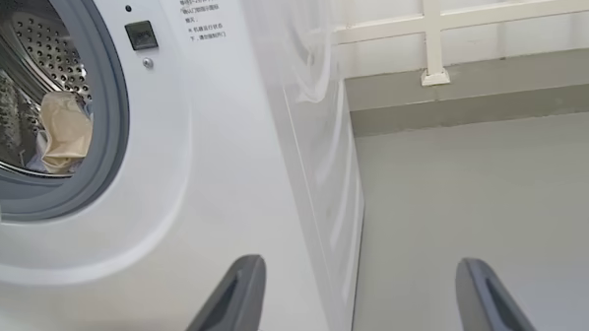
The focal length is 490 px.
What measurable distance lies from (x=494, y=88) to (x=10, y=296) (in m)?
0.992

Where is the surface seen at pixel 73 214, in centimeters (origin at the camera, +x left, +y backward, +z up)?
(22.6, -51.9, -5.1)

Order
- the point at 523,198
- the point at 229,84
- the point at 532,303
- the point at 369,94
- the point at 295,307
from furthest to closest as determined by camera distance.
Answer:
the point at 369,94
the point at 523,198
the point at 532,303
the point at 295,307
the point at 229,84

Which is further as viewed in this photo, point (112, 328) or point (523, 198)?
point (523, 198)

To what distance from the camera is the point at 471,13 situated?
41.61 inches

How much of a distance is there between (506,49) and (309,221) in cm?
94.6

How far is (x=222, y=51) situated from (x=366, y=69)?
88.6cm

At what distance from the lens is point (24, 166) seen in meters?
0.607

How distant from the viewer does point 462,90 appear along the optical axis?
1103mm

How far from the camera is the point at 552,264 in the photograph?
67.0cm

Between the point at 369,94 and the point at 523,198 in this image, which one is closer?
the point at 523,198

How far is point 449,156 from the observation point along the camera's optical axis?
101.9 centimetres

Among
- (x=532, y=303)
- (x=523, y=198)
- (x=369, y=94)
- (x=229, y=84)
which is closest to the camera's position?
(x=229, y=84)

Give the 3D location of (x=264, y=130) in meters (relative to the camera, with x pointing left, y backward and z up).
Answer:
(0.023, -0.406, 0.028)

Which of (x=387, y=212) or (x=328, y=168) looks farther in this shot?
(x=387, y=212)

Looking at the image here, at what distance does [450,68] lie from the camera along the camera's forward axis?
1.221m

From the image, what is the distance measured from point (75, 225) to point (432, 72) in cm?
86.5

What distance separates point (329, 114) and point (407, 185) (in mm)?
382

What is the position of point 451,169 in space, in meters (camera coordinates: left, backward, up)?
(-0.324, -0.965, -0.010)

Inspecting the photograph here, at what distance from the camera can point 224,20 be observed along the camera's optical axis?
1.203 ft

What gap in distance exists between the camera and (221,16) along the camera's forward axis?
0.367 metres

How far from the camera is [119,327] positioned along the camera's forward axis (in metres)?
0.567

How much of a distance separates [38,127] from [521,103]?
3.123 feet
